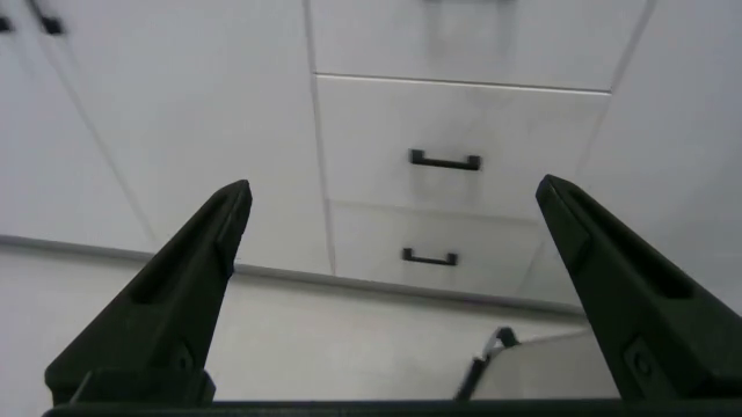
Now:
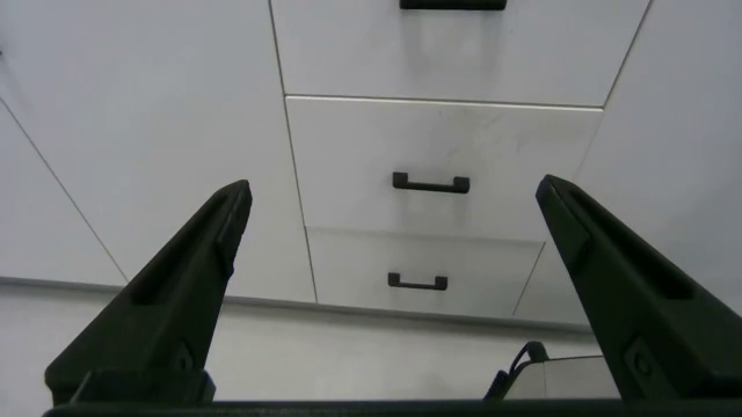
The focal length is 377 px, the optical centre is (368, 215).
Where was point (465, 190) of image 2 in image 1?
[477, 167]
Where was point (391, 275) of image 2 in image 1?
[404, 250]
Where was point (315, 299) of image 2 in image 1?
[332, 272]
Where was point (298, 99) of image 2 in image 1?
[327, 78]
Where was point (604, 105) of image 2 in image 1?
[611, 90]
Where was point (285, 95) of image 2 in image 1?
[315, 74]
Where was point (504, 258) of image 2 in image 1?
[513, 236]
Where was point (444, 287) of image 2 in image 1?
[455, 263]
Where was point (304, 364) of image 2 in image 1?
[320, 332]
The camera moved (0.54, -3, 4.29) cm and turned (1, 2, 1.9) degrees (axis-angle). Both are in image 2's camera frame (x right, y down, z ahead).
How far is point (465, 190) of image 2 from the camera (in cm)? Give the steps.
Match in image 1: (477, 167)
Lens distortion: small
Corrected for the turn = (477, 167) rotated by (-1, -2, -1.9) degrees = (461, 171)
Parallax in y = 171 - 190 = -19 px
Pixels from centre = 171 - 215 = -44 px
Depth = (focal length × move down - pixels from centre × move ahead) / parallax = (377 × (-3) - (-44) × 4.29) / (-19) = (-1131 - (-188.76)) / (-19) = -942.24 / (-19) = 49.6 cm
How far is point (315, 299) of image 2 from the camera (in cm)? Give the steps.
Match in image 1: (332, 272)
Lens distortion: small
Corrected for the turn = (332, 272) rotated by (-1, -2, -1.9) degrees = (321, 280)
Parallax in y = 280 - 299 = -19 px
Pixels from centre = 280 - 215 = 65 px
Depth = (focal length × move down - pixels from centre × move ahead) / parallax = (377 × (-3) - 65 × 4.29) / (-19) = (-1131 - 278.85) / (-19) = -1409.85 / (-19) = 74.2 cm
